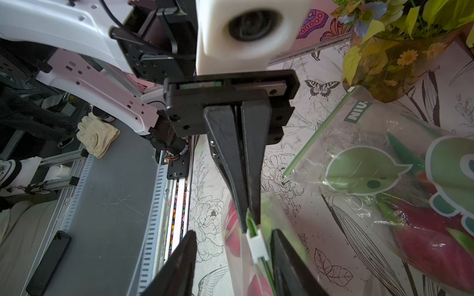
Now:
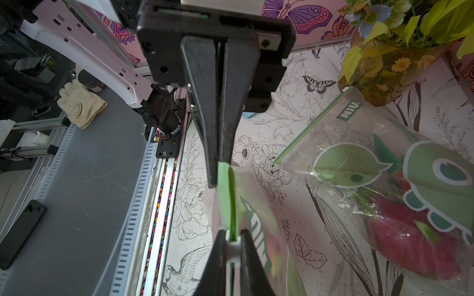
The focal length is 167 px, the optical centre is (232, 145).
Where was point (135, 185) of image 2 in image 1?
[150, 208]
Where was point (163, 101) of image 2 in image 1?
[169, 125]
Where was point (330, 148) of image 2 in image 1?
[341, 153]
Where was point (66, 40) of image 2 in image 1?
[77, 83]
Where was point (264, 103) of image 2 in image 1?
moved
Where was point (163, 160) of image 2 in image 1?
[174, 181]
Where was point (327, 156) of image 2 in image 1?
[339, 162]
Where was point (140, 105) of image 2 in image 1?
[148, 132]
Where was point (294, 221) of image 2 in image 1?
[312, 234]
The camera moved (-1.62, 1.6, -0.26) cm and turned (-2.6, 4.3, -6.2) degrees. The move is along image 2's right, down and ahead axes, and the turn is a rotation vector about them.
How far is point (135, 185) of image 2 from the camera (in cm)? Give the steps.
In image 1: (150, 208)
Lens distortion: small
Corrected for the turn = (150, 208) rotated by (2.6, -4.3, 6.2) degrees = (129, 192)
Parallax in y = 192 - 185 = 7 px, too small to triangulate
Depth by eye ~ 48.6 cm
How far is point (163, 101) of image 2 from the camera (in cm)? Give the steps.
In image 1: (169, 125)
Lens distortion: small
Corrected for the turn = (169, 125) rotated by (2.6, -4.3, 6.2) degrees = (157, 109)
Parallax in y = 109 - 101 = 8 px, too small to triangulate
Depth by eye ~ 42.2 cm
